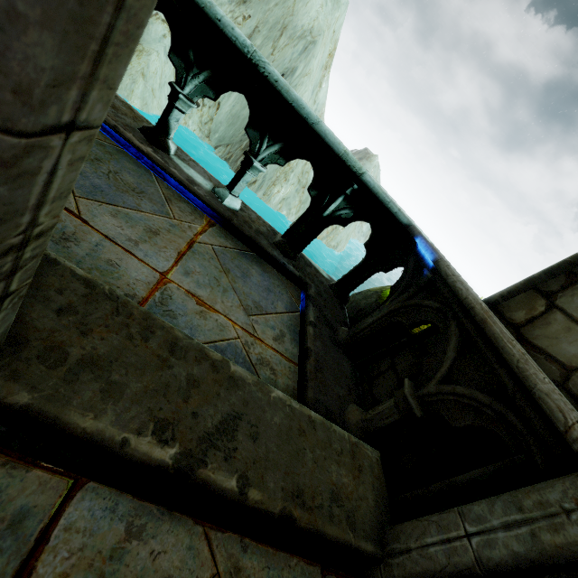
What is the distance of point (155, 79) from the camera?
17.0 metres

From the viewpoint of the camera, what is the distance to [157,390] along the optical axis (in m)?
1.22

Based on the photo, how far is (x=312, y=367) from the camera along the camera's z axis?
2.43 m

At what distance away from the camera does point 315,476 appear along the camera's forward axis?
4.96ft

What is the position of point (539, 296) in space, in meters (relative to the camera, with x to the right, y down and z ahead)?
(1.74, 0.05, 2.00)

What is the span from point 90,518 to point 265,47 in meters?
25.4

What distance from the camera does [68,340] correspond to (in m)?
1.10

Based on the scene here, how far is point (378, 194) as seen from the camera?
9.97ft

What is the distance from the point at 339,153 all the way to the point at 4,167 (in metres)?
2.84

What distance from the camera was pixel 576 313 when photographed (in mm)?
1779

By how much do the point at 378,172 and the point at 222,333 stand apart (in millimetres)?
39675

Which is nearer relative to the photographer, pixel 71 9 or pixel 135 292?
pixel 71 9

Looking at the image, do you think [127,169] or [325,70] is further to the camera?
[325,70]

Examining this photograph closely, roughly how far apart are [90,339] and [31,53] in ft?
3.53

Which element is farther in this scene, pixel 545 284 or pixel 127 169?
pixel 127 169

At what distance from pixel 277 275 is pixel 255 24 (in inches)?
930

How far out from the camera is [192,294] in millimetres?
2160

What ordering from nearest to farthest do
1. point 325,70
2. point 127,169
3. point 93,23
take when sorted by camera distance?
point 93,23 → point 127,169 → point 325,70

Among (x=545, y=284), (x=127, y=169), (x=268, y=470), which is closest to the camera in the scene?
(x=268, y=470)

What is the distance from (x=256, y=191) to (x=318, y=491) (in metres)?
22.1

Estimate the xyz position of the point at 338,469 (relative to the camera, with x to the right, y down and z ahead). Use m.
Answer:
(0.28, 1.03, 1.66)

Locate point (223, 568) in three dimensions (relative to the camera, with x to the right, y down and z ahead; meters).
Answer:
(-0.24, 1.05, 1.08)

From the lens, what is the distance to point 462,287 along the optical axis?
84.7 inches
